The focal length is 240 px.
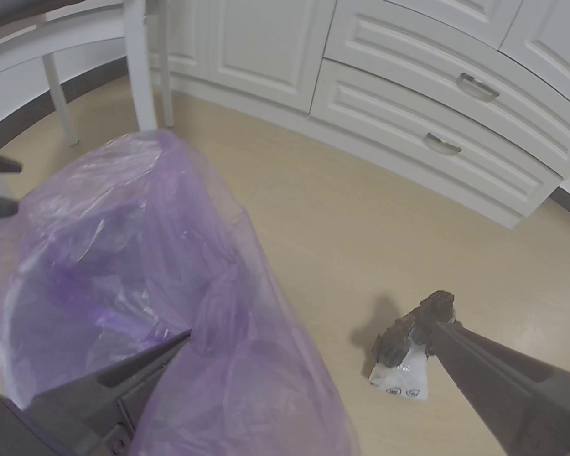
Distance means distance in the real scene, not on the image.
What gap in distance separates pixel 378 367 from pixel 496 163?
0.619 meters

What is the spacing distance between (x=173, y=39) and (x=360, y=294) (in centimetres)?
100.2

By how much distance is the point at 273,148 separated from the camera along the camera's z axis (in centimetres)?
68.3

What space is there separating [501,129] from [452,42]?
25.6 centimetres

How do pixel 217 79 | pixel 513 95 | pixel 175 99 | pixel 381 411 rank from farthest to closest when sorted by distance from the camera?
1. pixel 175 99
2. pixel 217 79
3. pixel 513 95
4. pixel 381 411

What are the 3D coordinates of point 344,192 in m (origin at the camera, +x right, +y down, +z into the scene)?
(0.157, -0.094, 0.603)

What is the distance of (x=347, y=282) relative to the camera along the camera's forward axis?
0.448 meters

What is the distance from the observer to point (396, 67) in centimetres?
45.9

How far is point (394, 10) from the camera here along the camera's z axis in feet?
1.199

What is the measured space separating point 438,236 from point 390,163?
0.273m

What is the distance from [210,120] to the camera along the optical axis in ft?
2.430

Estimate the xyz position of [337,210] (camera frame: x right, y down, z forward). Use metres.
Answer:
(0.128, -0.041, 0.561)

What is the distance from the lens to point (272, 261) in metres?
0.461

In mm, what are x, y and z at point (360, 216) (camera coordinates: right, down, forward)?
(185, -27, 557)

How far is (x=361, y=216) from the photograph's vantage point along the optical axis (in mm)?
558

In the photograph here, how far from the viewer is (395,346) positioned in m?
0.290

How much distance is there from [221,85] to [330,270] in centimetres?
72.1

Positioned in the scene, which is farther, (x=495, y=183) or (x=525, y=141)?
(x=495, y=183)

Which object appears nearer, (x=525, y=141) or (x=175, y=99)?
(x=525, y=141)

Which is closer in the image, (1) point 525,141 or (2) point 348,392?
(2) point 348,392

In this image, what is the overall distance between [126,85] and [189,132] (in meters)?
0.567

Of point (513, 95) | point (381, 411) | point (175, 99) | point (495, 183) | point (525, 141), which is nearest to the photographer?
point (381, 411)

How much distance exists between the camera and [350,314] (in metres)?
0.407
